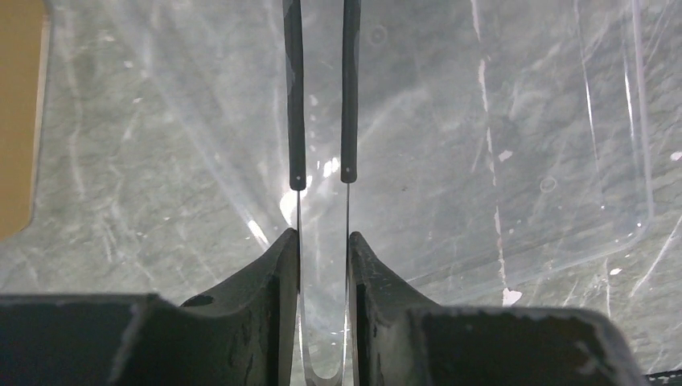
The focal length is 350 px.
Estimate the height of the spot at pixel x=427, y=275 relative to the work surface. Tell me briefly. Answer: Measured up from the work surface, the spot at pixel x=427, y=275 is at 0.0 cm.
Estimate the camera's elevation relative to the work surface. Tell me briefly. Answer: The camera is 21.5 cm above the work surface.
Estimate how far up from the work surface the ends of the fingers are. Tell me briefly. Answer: The tool tip's height over the work surface is 8.9 cm.
